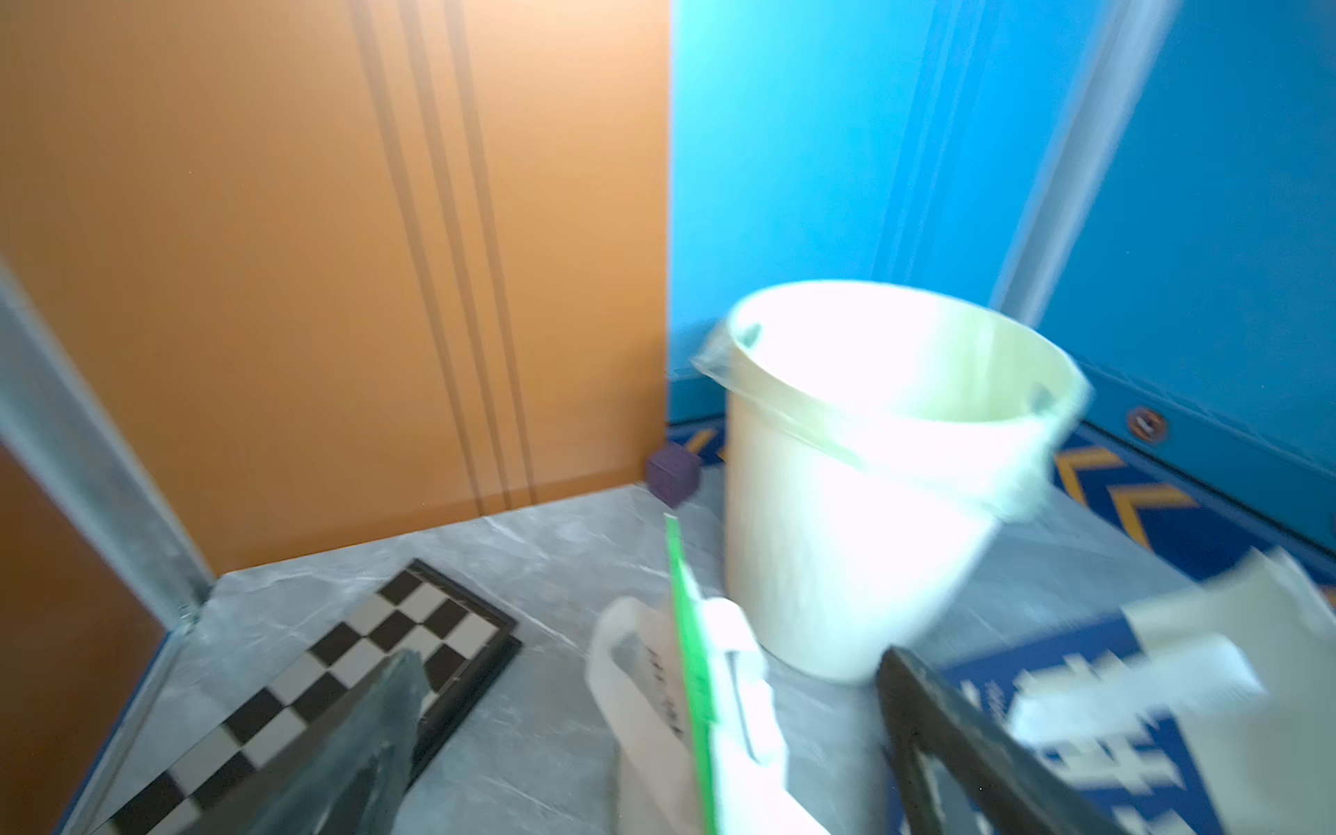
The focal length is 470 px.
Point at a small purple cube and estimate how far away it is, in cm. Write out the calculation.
Location: (675, 465)
Opposite edges: (656, 496), (689, 450)
Size in pixels = √((689 − 656)² + (496 − 450)²) = 57 px
Physical size ≈ 7.7 cm
Depth = focal length × physical size / size in pixels = 470 × 7.7 / 57 = 63.5 cm
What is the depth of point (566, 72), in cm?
44.3
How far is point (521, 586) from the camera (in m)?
0.548
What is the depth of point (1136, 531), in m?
0.664
